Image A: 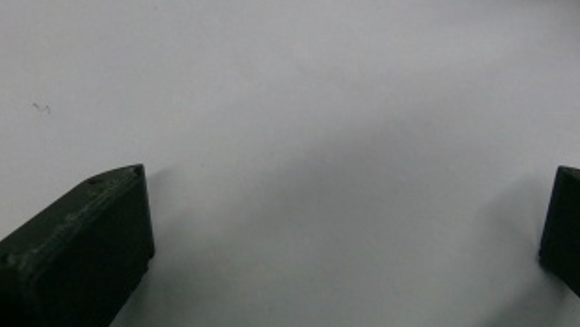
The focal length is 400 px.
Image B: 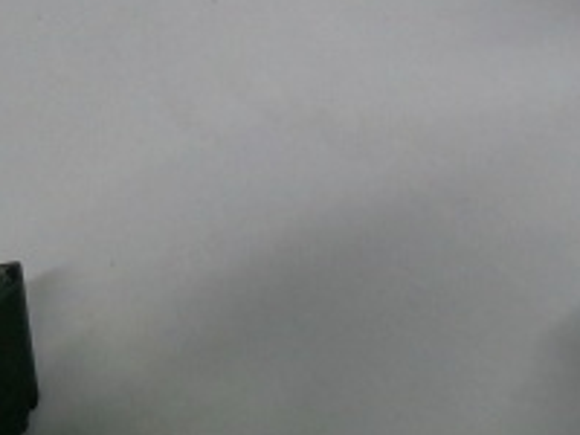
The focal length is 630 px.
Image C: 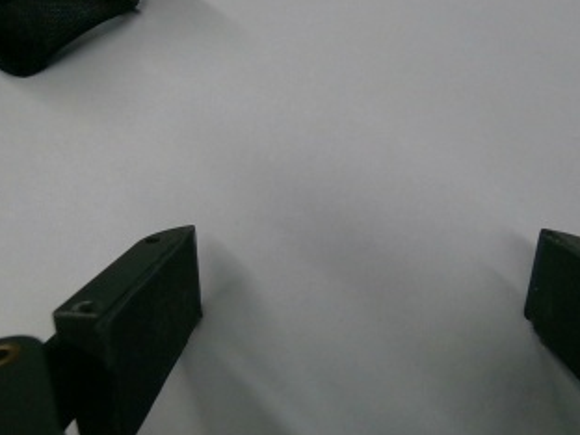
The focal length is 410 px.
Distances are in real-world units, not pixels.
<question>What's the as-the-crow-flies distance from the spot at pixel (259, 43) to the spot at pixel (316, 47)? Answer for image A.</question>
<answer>~1.9 cm</answer>
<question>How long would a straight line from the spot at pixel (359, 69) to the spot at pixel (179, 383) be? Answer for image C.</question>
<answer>Estimated: 11.1 cm.</answer>
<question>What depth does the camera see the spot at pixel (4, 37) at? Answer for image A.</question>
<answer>It's 14.0 cm away.</answer>
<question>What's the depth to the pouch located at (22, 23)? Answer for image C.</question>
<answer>13.3 cm, roughly.</answer>
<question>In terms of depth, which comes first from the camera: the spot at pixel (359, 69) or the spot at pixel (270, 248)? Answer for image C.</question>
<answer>The spot at pixel (270, 248), it seems.</answer>
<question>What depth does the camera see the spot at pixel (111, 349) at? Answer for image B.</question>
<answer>It's roughly 10.6 cm from the lens.</answer>
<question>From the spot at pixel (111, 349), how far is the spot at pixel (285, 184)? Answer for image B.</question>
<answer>About 4.4 cm apart.</answer>
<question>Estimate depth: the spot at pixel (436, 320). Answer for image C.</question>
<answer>Maybe 9.7 cm.</answer>
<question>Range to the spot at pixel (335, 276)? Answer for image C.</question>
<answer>10.4 cm, roughly.</answer>
